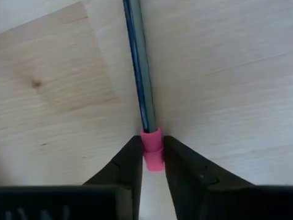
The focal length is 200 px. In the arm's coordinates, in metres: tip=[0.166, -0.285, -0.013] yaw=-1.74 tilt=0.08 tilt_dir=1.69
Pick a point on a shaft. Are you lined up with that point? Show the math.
Shaft: pixel (142, 90)
Spot straight below the gripper: (151, 145)
Offset right in the picture ~ -0.005 m
Offset up in the picture ~ 0.034 m
Picture right, in the arm's axes = (cos(yaw), sin(yaw)) = (cos(-1.74), sin(-1.74)) = (-0.168, -0.986)
Picture up, in the arm's axes = (-sin(yaw), cos(yaw)) = (0.986, -0.168)
Move = offset right * picture right + offset up * picture up = -0.005 * (-0.168, -0.986) + 0.034 * (0.986, -0.168) = (0.034, -0.001) m
Target = tip + move = (0.166, -0.285) + (0.034, -0.001) = (0.200, -0.286) m
Length of the move = sqrt(0.034**2 + (-0.001)**2) = 0.034 m
Lined up (within 0.02 m)? 0.034 >= 0.02, so no
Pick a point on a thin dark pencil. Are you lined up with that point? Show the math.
Thin dark pencil: pixel (139, 66)
Spot straight below the gripper: (151, 145)
Offset right in the picture ~ -0.006 m
Offset up in the picture ~ 0.044 m
Picture right, in the arm's axes = (cos(yaw), sin(yaw)) = (cos(-1.74), sin(-1.74)) = (-0.168, -0.986)
Picture up, in the arm's axes = (-sin(yaw), cos(yaw)) = (0.986, -0.168)
Move = offset right * picture right + offset up * picture up = -0.006 * (-0.168, -0.986) + 0.044 * (0.986, -0.168) = (0.044, -0.001) m
Target = tip + move = (0.166, -0.285) + (0.044, -0.001) = (0.210, -0.286) m
Length of the move = sqrt(0.044**2 + (-0.001)**2) = 0.044 m
Lined up (within 0.02 m)? 0.044 >= 0.02, so no
